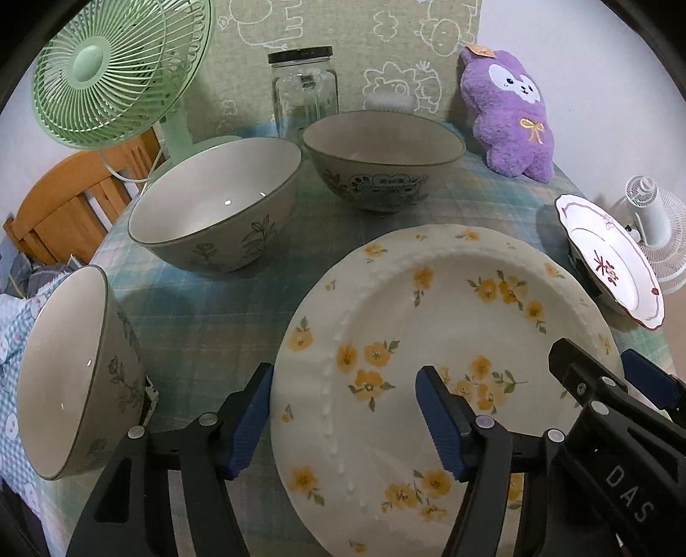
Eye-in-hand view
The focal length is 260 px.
<question>Camera-to-point at column 211, row 392 range in inches?</question>
<answer>About 5.3 in</answer>
<question>Need depth of the point at column 380, row 146 from the camera. Measure in inches.</question>
<answer>About 8.3 in</answer>
<question>Determine the distance from the point at column 458, row 455 to the point at column 471, row 217. Measure in inches.</question>
<answer>About 8.2 in</answer>
<question>Camera-to-point at column 496, row 279 range in inches?</question>
<answer>About 5.8 in</answer>
<question>For this image, determine the depth of the point at column 458, row 455. Measure in inches.</question>
<answer>About 2.5 in</answer>
<question>Let me know the depth of the point at column 447, row 337. Measure in inches.</question>
<answer>About 5.5 in</answer>
<question>What's the distance between the point at column 434, row 383 and the point at column 447, row 337 in inches?</question>
<answer>About 2.0 in</answer>
<question>Where along the depth axis is the point at column 434, row 383, counting from the camera in inches?</question>
<answer>About 3.8 in</answer>
